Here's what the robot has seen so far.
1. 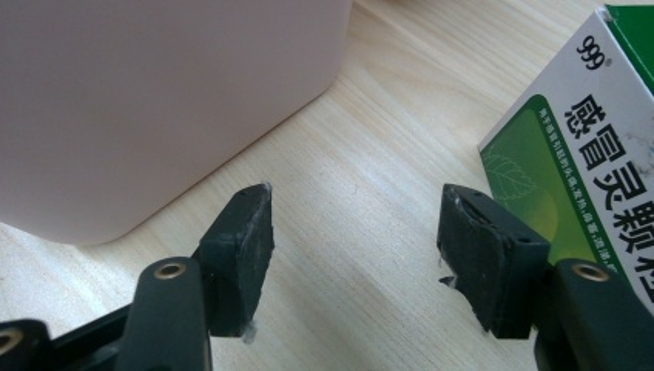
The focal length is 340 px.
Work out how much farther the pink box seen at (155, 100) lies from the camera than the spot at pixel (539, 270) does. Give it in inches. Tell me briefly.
Around 1.2 inches deeper.
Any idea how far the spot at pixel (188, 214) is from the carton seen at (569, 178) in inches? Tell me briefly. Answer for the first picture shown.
Looks like 5.5 inches.
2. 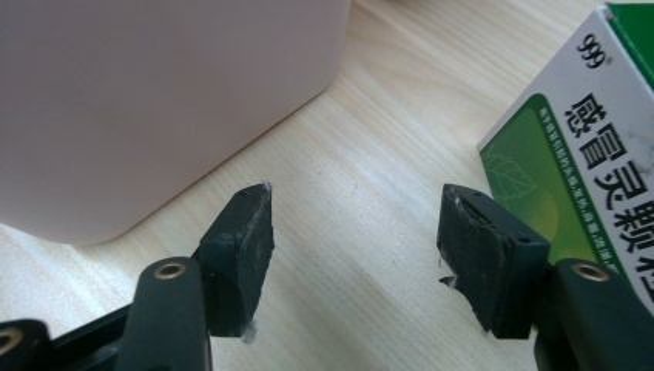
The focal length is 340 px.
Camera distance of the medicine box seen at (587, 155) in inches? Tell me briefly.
Somewhere near 4.1 inches.
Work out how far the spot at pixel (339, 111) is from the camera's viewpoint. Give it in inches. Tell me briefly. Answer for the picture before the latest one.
Its depth is about 6.6 inches.
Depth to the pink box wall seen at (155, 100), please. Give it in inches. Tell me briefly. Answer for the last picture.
Approximately 3.9 inches.
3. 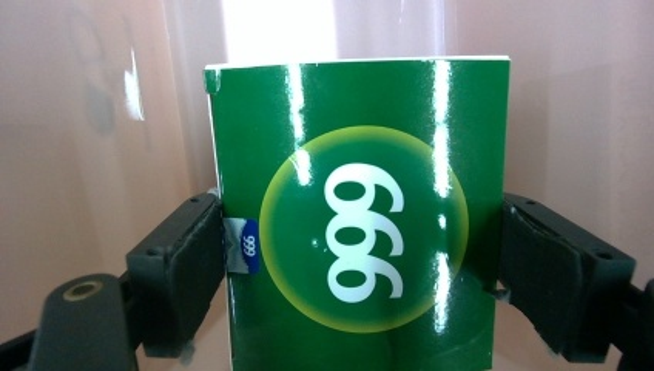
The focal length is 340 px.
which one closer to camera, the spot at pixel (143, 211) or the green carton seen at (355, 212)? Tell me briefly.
That's the green carton seen at (355, 212).
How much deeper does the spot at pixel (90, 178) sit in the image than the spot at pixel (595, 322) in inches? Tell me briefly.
That's about 4.7 inches.
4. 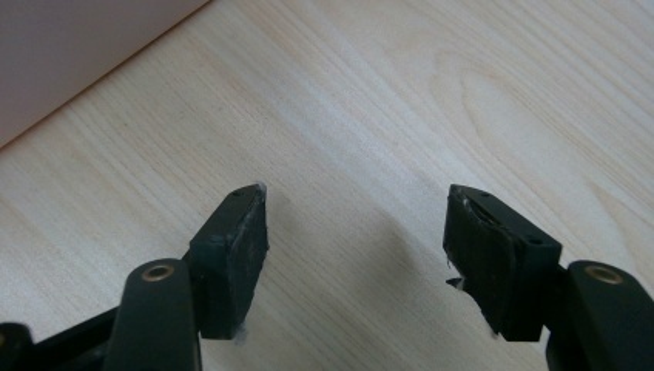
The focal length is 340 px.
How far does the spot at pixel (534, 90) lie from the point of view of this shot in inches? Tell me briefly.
I'd say 5.7 inches.
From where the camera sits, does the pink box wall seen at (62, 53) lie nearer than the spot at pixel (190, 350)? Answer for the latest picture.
No.
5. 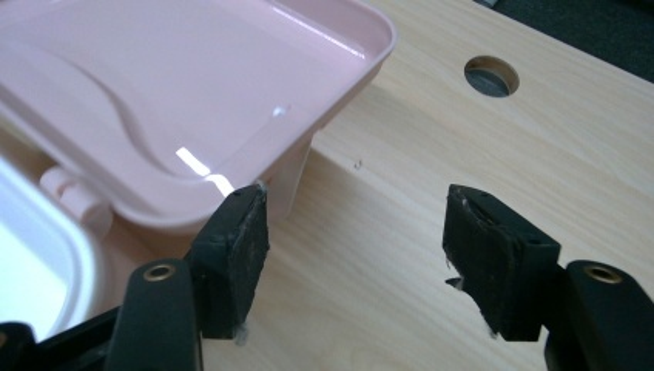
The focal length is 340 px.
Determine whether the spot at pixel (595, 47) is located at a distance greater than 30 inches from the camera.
Yes.
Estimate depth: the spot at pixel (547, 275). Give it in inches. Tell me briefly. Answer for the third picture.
It's about 2.8 inches away.
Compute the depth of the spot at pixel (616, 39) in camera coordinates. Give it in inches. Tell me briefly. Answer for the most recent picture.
Roughly 47.8 inches.
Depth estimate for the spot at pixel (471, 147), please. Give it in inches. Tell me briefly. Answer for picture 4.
It's about 5.2 inches away.
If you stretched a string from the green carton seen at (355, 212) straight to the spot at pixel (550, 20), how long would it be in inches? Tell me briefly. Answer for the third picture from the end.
Straight line: 6.9 inches.
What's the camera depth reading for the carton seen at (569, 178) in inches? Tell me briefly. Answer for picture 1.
4.3 inches.
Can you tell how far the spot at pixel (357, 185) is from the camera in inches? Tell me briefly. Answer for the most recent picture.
The depth is 9.8 inches.
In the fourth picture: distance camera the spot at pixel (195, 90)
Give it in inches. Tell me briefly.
Maybe 4.7 inches.
